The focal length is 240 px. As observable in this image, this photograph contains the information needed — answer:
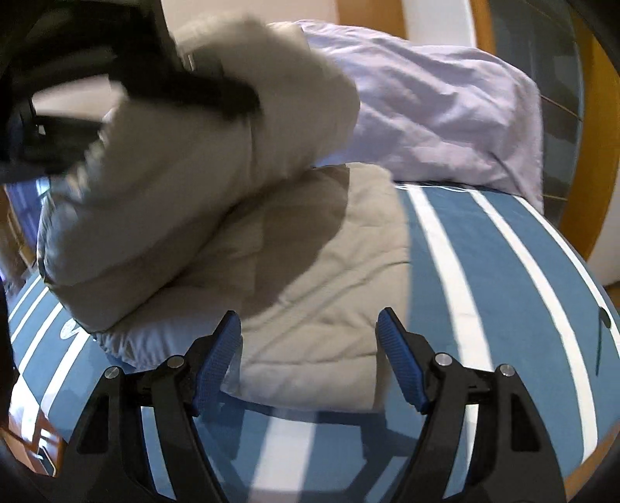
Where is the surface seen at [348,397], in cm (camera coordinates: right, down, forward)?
(1.8, 6.8, 9.7)

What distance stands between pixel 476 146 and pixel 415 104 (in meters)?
0.141

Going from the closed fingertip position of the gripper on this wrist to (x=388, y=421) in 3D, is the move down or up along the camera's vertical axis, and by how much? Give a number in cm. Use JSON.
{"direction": "down", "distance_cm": 6.3}

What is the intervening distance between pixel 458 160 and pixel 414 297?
31.2 cm

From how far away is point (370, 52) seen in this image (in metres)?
0.301

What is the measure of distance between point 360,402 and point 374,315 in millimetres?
46

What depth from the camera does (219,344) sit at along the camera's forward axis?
3.30 inches

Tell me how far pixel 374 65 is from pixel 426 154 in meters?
0.183

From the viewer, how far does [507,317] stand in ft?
0.494

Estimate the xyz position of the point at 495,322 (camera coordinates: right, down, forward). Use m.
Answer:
(0.157, 0.059, 0.150)

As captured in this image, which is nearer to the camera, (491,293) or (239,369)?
(239,369)

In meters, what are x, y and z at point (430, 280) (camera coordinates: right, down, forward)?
(0.113, 0.025, 0.203)

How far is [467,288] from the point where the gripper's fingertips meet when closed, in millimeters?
158

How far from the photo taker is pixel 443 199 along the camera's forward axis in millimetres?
335

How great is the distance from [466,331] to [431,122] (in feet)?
1.199

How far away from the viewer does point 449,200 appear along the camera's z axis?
13.00 inches

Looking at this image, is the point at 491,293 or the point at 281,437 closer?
the point at 281,437

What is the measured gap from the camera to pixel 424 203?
32.7 cm

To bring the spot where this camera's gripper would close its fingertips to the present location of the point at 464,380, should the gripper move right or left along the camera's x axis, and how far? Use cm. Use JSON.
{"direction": "right", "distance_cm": 4.9}

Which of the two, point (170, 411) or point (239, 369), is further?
point (239, 369)

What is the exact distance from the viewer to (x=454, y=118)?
318 mm

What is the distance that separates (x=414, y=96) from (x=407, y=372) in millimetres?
426

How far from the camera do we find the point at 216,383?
75mm

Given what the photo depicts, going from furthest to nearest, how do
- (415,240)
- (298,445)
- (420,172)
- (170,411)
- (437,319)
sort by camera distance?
(420,172) → (415,240) → (437,319) → (298,445) → (170,411)

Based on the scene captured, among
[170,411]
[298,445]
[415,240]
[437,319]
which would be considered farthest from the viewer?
[415,240]

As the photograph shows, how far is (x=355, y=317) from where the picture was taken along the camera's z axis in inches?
4.64

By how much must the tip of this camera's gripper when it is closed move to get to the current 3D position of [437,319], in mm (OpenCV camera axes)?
(102, 16, 38)
